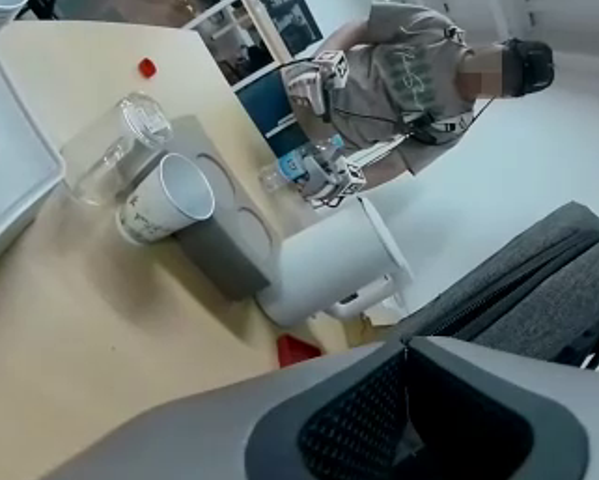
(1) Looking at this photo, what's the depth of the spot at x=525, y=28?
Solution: 1559 mm
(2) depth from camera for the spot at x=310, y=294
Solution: 467 mm
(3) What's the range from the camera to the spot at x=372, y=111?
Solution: 782 mm
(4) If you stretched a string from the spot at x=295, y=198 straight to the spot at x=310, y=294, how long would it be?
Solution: 497 mm
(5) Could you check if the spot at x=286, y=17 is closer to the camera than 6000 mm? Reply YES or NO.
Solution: YES
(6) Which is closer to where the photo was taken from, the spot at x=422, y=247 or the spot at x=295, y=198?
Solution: The spot at x=295, y=198
